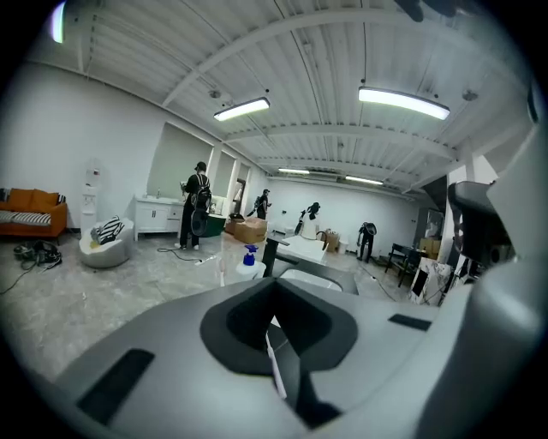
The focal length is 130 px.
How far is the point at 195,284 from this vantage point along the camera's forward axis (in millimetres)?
1316

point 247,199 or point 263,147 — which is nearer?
point 263,147

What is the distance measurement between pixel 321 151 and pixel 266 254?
353.9 cm

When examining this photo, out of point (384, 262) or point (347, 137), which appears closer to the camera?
point (347, 137)

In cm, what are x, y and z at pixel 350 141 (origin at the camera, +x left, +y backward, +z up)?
(-171.1, -237.8, 165.5)

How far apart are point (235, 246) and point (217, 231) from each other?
0.876m

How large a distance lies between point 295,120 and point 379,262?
4.625m

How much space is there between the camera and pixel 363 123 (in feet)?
5.596

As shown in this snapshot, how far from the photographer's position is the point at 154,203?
6.387 ft

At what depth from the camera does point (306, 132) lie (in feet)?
7.478

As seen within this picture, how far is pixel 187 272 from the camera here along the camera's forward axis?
1.486 m

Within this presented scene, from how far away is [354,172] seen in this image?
3622 millimetres

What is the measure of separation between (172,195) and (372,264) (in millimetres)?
5876

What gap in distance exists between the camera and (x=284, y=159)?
418.5cm

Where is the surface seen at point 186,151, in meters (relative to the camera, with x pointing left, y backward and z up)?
(2.144, -2.617, 1.601)

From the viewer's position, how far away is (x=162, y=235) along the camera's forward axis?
7.701 feet

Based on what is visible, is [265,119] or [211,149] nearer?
[265,119]
